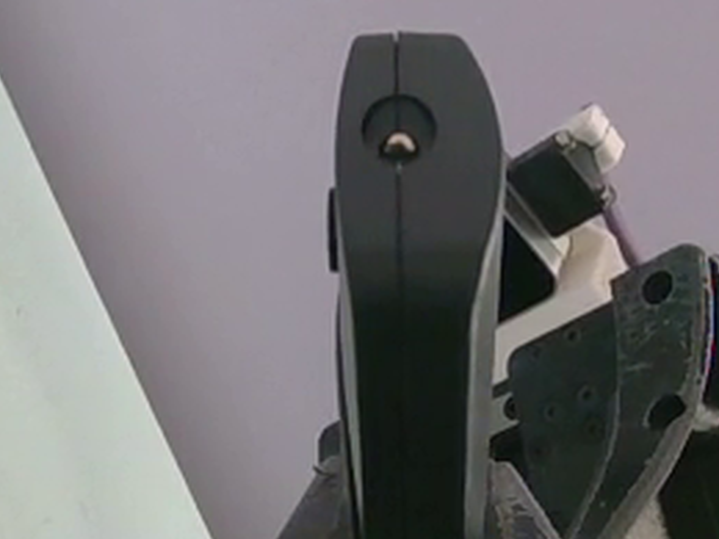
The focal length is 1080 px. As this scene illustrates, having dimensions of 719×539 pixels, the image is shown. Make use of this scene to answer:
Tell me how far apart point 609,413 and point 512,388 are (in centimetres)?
4.0

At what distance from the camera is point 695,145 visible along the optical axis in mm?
764

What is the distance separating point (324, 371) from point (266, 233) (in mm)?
111

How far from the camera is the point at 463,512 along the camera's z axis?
0.095 m

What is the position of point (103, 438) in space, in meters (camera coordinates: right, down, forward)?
(-0.153, 0.102, 0.657)

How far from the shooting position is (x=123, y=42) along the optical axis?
828mm

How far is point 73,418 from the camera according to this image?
2.076ft

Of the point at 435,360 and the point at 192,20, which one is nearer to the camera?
the point at 435,360

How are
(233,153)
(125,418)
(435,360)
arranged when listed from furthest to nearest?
(233,153)
(125,418)
(435,360)

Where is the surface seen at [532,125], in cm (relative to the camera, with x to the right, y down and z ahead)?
(12.6, -10.4, 78.1)

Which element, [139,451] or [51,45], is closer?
[139,451]

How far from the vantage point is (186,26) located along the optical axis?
821 millimetres

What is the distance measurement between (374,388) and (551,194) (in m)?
0.195

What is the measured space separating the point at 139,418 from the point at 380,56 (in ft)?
2.182

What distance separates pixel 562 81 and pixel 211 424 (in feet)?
1.187

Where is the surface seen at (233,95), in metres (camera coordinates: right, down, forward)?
(-0.092, -0.128, 0.816)

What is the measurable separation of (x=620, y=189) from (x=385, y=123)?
711 millimetres

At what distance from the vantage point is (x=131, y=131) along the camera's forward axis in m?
0.826

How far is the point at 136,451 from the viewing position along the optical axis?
2.291 feet

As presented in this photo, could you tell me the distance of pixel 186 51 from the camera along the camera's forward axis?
0.821 m

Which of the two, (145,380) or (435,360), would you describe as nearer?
(435,360)

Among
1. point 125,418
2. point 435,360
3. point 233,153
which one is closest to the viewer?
point 435,360

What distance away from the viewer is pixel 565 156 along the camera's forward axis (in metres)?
0.273
